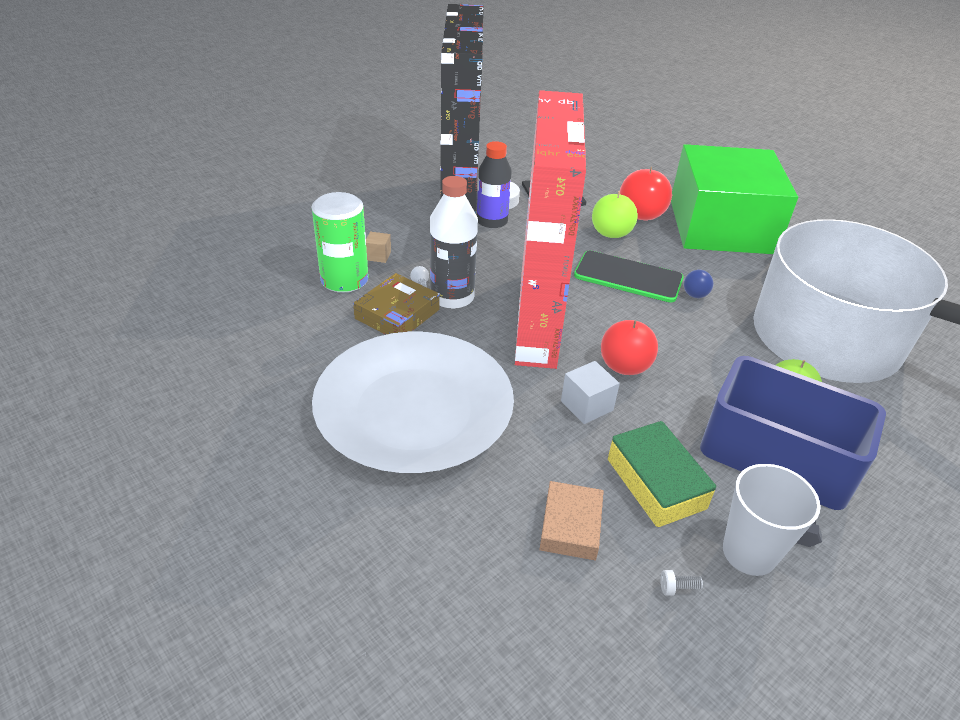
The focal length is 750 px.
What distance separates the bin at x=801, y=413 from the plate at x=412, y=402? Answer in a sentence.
Taking depth into account, the bin at x=801, y=413 and the plate at x=412, y=402 are 0.441m apart.

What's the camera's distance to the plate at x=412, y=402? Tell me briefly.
The plate at x=412, y=402 sits 0.865m from the camera.

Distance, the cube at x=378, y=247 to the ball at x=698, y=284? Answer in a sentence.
The segment joining the cube at x=378, y=247 and the ball at x=698, y=284 has a length of 0.450m.

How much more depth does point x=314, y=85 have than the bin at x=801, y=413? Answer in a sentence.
Along the optical axis, point x=314, y=85 is offset behind the bin at x=801, y=413 by 0.714m.

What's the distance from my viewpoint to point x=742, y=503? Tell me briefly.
The scene depth at point x=742, y=503 is 0.666m.

